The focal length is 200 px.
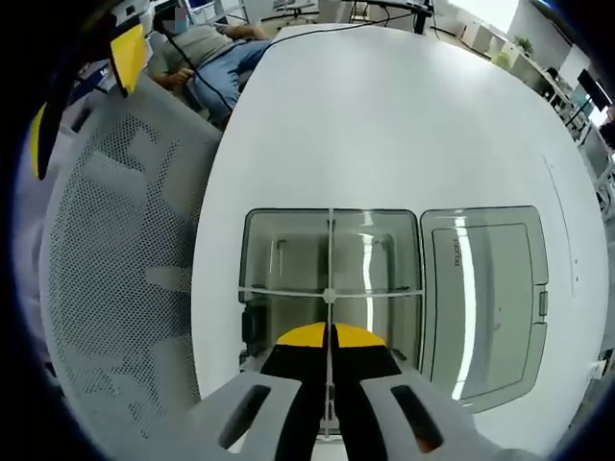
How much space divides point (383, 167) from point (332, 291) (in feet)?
0.457

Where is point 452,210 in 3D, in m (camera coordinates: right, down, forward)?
(0.096, -0.017, 0.128)

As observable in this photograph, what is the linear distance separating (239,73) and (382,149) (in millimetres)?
975

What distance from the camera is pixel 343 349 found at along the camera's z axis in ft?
0.262

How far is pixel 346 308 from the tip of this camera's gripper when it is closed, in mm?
31

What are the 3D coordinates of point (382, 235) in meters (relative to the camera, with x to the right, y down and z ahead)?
(0.053, 0.001, 0.171)

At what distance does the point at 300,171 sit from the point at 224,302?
144mm

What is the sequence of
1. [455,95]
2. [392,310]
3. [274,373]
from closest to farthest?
[274,373], [392,310], [455,95]

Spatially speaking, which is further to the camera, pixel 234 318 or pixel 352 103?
pixel 352 103

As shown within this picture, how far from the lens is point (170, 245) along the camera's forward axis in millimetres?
180

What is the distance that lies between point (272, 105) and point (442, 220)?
0.243 metres

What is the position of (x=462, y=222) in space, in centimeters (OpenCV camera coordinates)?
(10.5, -0.9, 12.6)

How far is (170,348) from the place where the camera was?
150 mm

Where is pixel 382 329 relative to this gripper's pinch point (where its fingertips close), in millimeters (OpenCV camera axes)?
(39, 24, 23)

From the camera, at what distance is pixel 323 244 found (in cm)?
17.2

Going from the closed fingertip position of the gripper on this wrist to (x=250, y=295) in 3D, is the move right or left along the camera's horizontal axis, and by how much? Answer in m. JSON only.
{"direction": "left", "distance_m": 0.058}

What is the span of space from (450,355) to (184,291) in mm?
262

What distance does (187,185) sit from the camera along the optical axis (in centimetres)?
19.8

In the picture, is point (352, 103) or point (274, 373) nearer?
point (274, 373)

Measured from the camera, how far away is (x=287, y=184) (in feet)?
0.621

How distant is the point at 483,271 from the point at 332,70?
13.19 inches

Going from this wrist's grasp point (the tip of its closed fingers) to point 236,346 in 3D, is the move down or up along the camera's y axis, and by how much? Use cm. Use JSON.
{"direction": "down", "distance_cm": 4.6}

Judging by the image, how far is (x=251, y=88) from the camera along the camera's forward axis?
24.3 centimetres

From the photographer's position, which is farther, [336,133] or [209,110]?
[209,110]

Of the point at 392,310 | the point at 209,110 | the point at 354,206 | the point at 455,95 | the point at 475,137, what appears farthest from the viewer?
the point at 209,110

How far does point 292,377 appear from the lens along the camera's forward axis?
0.198ft

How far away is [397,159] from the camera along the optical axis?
0.193 metres
